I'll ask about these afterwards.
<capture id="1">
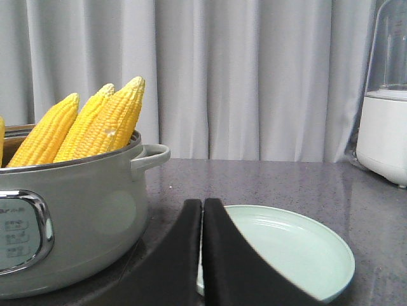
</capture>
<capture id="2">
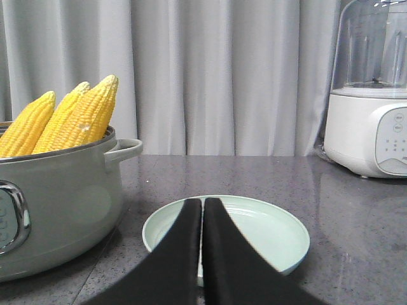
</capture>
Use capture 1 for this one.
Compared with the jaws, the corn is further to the left in the image.
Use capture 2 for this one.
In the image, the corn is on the left.
